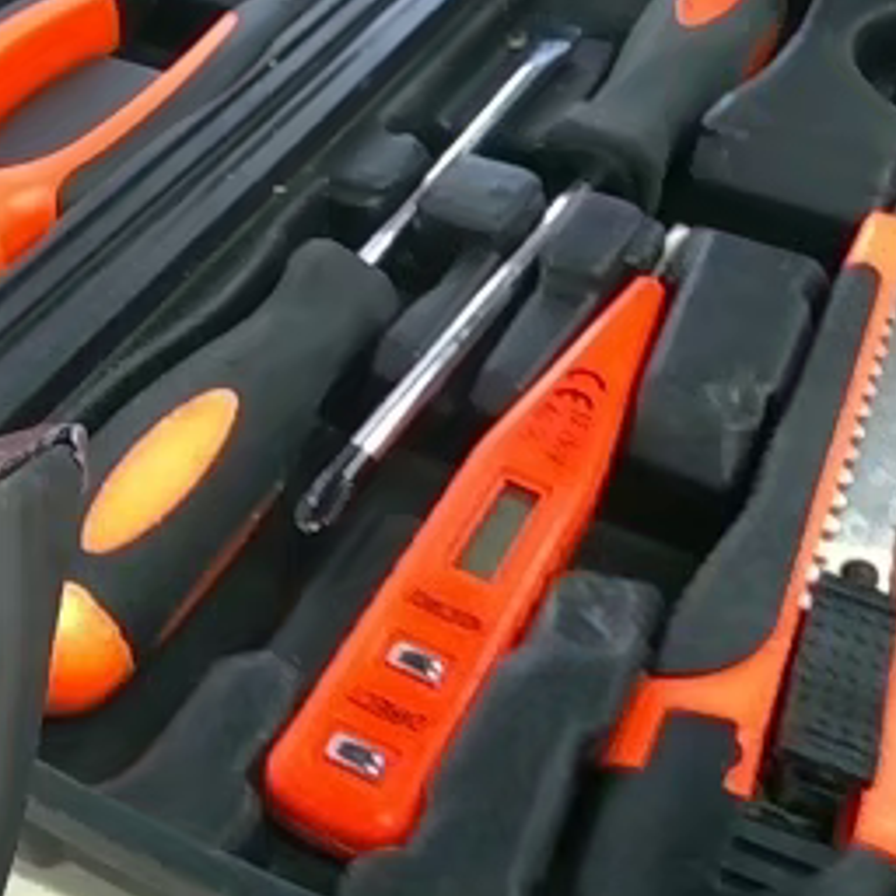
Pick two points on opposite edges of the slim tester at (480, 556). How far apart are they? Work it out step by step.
Actual size ≈ 1.8 cm
Endpoints: (425, 520), (542, 597)
Size in pixels = √((542 − 425)² + (597 − 520)²) = 140 px
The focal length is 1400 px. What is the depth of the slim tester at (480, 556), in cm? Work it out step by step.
Distance = focal length × actual size / size in pixels = 1400 × 1.8 / 140 = 18.0 cm
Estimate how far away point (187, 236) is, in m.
0.206
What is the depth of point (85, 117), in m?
0.243
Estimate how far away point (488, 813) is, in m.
0.147
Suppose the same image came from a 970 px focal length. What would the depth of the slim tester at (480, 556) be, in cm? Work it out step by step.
Distance = focal length × actual size / size in pixels = 970 × 1.8 / 140 = 12.5 cm
